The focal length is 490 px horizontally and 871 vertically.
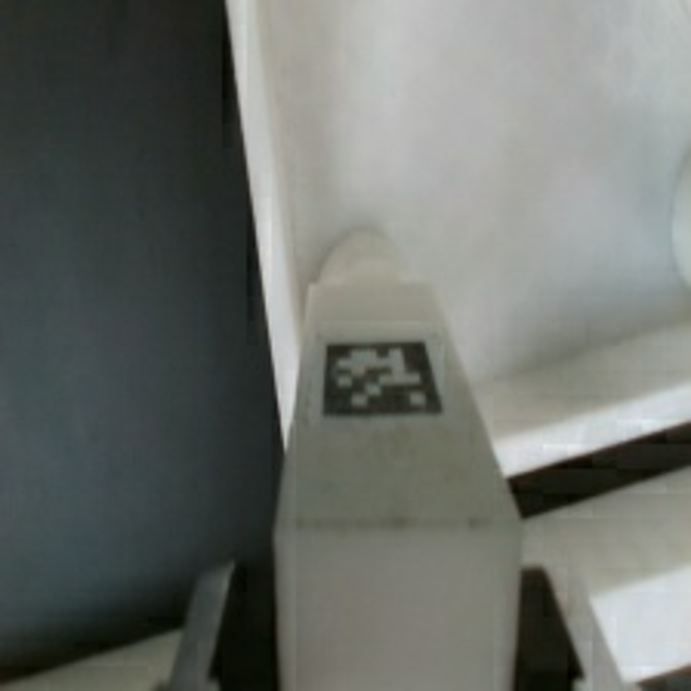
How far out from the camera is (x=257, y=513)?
16.8 cm

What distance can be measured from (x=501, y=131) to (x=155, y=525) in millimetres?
134

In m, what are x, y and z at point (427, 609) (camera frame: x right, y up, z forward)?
(0.010, -0.019, 0.062)

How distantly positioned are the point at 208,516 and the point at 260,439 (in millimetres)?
24

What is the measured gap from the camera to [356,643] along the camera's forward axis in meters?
0.063

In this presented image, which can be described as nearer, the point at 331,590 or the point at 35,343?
the point at 331,590

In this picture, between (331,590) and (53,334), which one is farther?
(53,334)

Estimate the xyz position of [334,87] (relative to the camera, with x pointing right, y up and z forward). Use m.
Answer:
(-0.005, 0.042, 0.144)

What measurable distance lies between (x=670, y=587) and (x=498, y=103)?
0.096m

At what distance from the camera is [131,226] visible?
0.150 meters

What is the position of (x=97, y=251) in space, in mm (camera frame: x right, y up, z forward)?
(-78, 15, 151)

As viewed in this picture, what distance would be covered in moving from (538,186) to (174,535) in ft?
0.446

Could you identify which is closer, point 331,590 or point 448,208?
point 331,590

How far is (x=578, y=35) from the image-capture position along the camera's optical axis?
144 mm

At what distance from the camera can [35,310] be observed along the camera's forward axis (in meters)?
0.153

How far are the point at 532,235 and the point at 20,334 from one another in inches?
6.38

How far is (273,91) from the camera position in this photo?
13.5 centimetres

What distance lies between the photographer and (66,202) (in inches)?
5.81

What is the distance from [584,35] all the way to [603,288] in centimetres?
4.5

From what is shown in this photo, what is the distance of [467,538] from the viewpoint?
2.40 inches

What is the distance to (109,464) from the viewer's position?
0.163 metres
